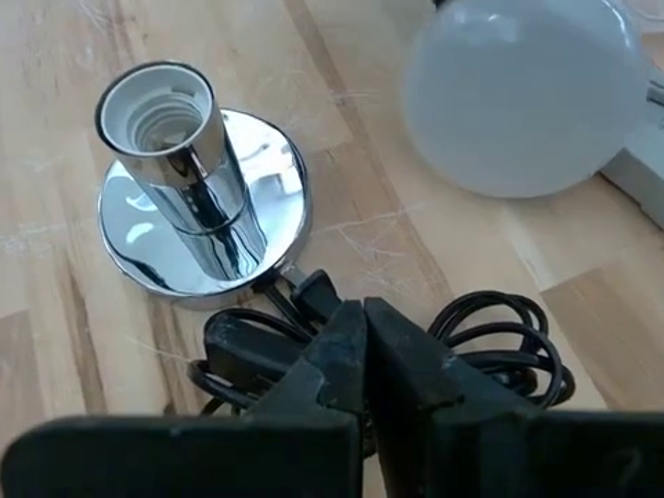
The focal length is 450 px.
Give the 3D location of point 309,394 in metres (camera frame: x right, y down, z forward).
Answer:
(-0.003, 0.020, 0.062)

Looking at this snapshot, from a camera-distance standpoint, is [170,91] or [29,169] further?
[29,169]

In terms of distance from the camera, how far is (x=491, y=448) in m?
0.04

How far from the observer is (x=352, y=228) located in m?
0.22

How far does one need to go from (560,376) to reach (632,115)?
0.11 metres

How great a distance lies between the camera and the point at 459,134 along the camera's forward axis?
205mm

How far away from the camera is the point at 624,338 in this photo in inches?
7.69

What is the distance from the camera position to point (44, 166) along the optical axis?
23.1 cm

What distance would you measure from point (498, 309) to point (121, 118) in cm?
16.9

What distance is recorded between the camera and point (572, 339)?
7.69 inches

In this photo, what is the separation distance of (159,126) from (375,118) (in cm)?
12.1

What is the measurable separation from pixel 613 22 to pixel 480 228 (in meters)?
0.09

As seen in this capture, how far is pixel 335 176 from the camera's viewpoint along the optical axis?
22.7cm

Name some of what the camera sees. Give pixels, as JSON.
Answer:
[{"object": "coiled black cord", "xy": [491, 347]}]

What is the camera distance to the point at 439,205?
22.0cm

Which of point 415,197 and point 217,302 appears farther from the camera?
point 415,197

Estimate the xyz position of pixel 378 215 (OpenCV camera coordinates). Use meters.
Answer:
(0.022, -0.016, 0.219)

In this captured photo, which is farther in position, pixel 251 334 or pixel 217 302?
pixel 217 302
